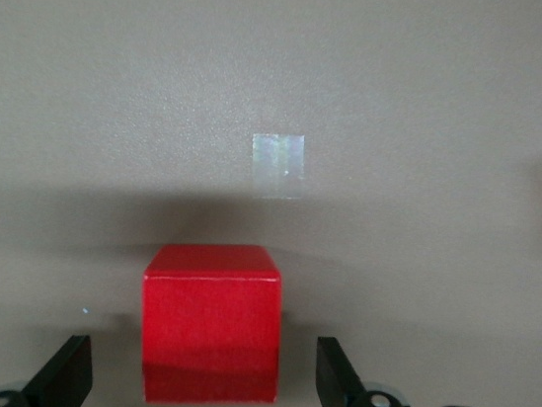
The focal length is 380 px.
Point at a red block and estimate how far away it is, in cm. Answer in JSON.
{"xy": [211, 297], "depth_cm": 13.2}
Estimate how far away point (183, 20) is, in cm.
17.3
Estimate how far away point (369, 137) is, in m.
0.181
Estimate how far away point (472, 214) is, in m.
0.186
